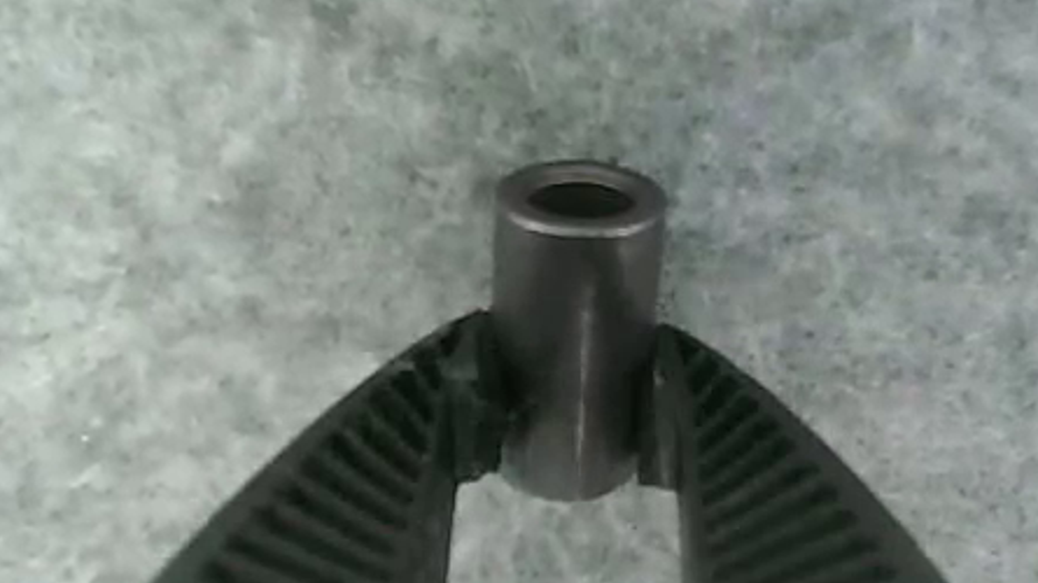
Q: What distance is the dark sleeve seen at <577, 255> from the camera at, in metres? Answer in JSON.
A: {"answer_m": 0.11}
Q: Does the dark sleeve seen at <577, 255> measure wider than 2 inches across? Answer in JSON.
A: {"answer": false}
